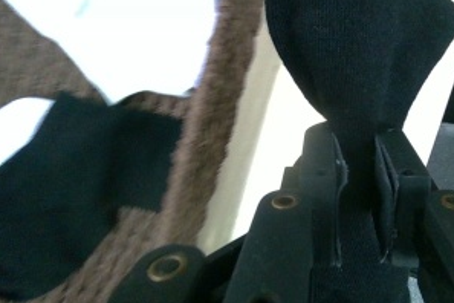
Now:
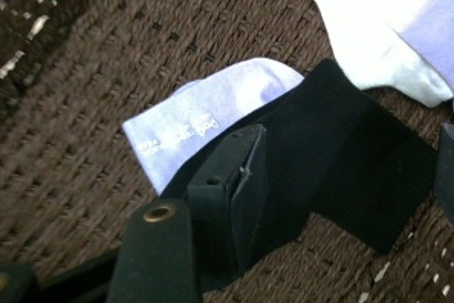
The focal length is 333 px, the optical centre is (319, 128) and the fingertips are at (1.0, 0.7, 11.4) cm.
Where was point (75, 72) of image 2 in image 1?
out of view
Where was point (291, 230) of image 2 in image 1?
[100, 227]
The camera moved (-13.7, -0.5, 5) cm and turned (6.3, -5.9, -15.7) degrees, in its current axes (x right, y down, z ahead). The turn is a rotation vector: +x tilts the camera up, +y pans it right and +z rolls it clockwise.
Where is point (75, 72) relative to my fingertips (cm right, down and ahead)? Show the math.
Same point in image 1: out of view, so can't triangulate
Depth: about 20.0 cm
Right of the camera = (x - centre x) * depth / focal length = (75 - 319) * 20.0 / 333 = -14.7 cm
Down from the camera = (y - centre y) * depth / focal length = (72 - 128) * 20.0 / 333 = -3.4 cm
From the fingertips = (right, down, depth) - fingertips = (-14.7, -3.4, 20.0) - (1.0, 0.7, 11.4) = (-15.7, -4.1, 8.6) cm
Between the fingers? no
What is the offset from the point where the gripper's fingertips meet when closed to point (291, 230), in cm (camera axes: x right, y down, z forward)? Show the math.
Same point in image 1: (100, 227)
Lens distortion: small
Corrected for the turn = (100, 227) rotated by (-6.3, 5.9, 15.7) degrees = (118, 203)
Shift in x = 118 - 291 = -173 px
Pixels from centre = 118 - 319 = -201 px
Depth = (focal length * move right - pixels from centre * move ahead) / shift = (333 * (-13.7) - (-201) * 5) / (-173) = (-4562.1 - (-1005)) / (-173) = -3557.1 / (-173) = 20.6 cm
Right of the camera = (x - centre x) * depth / focal length = (291 - 319) * 20.6 / 333 = -1.7 cm
Down from the camera = (y - centre y) * depth / focal length = (230 - 128) * 20.6 / 333 = 6.3 cm
From the fingertips = (right, down, depth) - fingertips = (-1.7, 6.3, 20.6) - (1.0, 0.7, 11.4) = (-2.7, 5.6, 9.2) cm
Between the fingers? no
